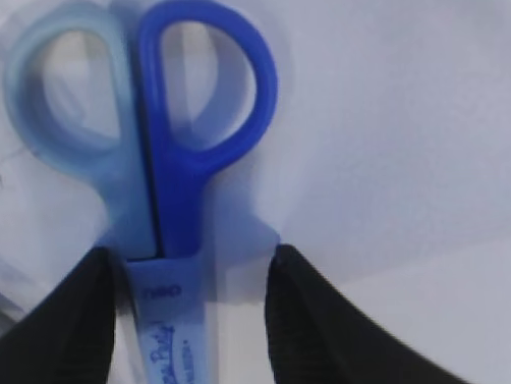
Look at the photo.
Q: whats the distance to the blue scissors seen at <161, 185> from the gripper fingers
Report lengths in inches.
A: 1.0
